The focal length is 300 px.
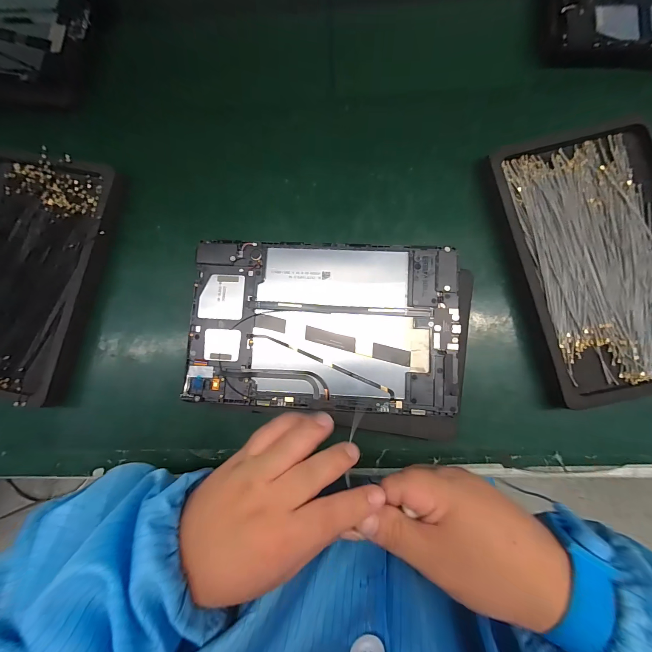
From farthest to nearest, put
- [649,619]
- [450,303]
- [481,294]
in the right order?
1. [481,294]
2. [450,303]
3. [649,619]

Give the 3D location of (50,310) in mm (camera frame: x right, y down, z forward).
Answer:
(-275, -16, 304)

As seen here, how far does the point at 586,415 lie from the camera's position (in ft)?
0.891

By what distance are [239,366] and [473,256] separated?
0.248m

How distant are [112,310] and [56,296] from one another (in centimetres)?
5.3

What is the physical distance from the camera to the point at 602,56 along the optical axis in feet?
0.993

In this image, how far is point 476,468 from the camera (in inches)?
10.93

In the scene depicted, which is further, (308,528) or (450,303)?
(450,303)

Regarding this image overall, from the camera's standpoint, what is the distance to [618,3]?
302 millimetres

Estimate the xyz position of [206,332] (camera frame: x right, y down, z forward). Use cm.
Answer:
(-11.1, 0.6, 28.2)

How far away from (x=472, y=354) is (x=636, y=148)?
0.248 meters

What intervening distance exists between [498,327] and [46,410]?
45.0cm

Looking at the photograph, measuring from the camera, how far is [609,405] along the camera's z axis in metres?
0.267

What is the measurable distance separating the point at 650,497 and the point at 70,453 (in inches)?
58.67

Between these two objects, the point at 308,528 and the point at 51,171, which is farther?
the point at 51,171

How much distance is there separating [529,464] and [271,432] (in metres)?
0.240

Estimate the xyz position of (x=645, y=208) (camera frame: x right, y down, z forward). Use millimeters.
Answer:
(293, -108, 279)

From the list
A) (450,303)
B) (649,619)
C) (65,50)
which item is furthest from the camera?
(65,50)

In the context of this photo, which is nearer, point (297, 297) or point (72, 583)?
point (72, 583)

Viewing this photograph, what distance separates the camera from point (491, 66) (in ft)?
1.053

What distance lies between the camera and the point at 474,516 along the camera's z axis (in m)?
0.164

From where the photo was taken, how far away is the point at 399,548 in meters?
0.174

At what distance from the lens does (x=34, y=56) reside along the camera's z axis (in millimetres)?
337
